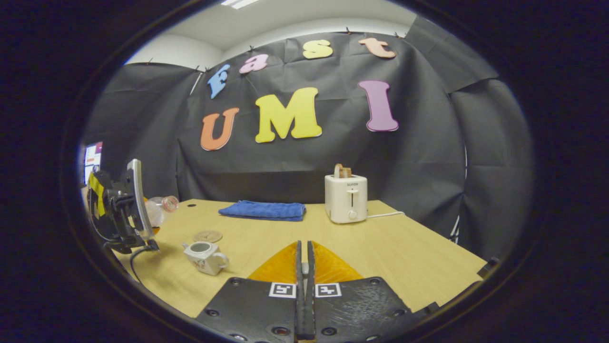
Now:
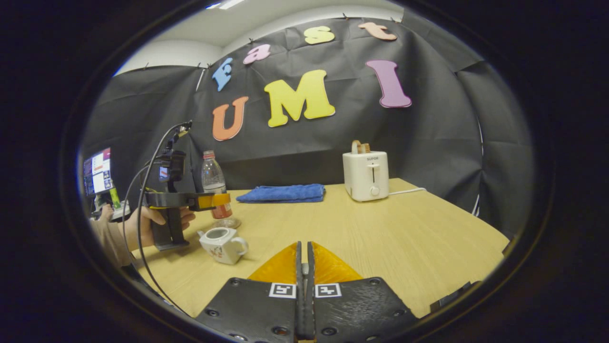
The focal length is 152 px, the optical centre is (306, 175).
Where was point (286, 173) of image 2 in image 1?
[268, 189]
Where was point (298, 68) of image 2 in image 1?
[291, 83]
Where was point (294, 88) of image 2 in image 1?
[284, 105]
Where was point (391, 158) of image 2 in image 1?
[371, 182]
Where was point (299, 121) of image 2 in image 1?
[286, 139]
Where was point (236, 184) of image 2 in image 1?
[219, 196]
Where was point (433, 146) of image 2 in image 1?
[415, 170]
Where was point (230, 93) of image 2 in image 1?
[222, 102]
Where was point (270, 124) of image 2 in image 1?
[257, 139]
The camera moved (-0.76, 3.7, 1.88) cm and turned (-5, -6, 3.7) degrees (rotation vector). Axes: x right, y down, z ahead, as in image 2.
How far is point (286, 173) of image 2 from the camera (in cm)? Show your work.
Same point in image 1: (268, 189)
Lens distortion: small
With the camera's turn undone = (268, 189) rotated by (5, 6, -3.7) degrees = (285, 177)
Shift in y = 177 - 173 = 4 px, too small to triangulate
Depth ~ 76.7 cm
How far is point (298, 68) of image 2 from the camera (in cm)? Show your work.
Same point in image 1: (291, 83)
Lens distortion: too large to triangulate
Depth ~ 67.1 cm
